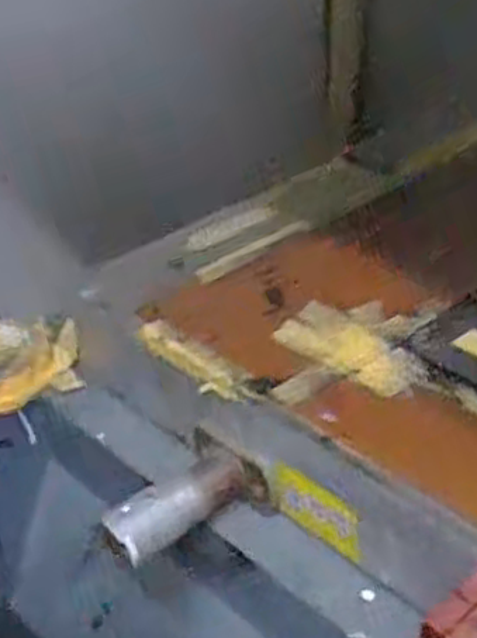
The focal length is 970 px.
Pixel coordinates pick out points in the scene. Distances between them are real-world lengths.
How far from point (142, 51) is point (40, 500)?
361 millimetres

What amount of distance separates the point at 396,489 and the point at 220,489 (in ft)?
0.384

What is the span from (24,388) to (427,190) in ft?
1.062

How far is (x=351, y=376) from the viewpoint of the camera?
0.548 meters

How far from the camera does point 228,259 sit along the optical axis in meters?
0.684

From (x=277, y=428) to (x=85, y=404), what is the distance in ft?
0.686

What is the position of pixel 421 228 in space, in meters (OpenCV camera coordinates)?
(0.141, -0.068, 0.752)

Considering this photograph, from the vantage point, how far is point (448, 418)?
50.6 cm

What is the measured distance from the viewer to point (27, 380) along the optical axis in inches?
26.67

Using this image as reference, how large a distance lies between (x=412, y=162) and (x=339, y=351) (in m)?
0.211

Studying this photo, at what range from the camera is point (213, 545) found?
0.564 meters

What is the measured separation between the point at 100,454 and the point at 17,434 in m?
0.060

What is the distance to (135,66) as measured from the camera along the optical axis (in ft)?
2.737

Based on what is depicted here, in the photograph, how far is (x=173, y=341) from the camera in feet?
1.934

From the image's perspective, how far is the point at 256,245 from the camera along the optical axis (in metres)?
0.701

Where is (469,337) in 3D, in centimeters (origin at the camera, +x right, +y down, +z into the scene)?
(13.5, 1.1, 56.4)

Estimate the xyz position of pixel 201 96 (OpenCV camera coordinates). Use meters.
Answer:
(-0.032, -0.201, 0.937)

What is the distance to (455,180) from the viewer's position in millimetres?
733
